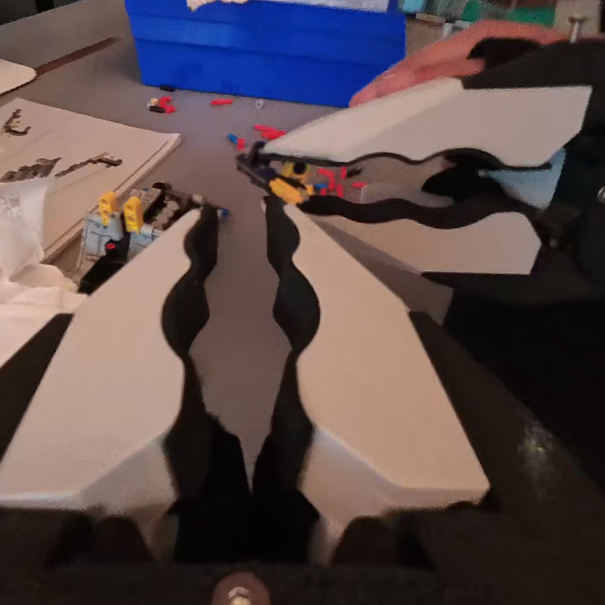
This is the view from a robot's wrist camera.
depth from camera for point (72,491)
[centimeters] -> ~6.3 cm.
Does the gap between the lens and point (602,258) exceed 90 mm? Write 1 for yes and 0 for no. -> 1
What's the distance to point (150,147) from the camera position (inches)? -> ~16.5 in.
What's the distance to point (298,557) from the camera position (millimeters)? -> ~214 mm.
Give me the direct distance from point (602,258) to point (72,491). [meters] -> ~0.188 m.
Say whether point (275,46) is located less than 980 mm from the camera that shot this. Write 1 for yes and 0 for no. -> 1
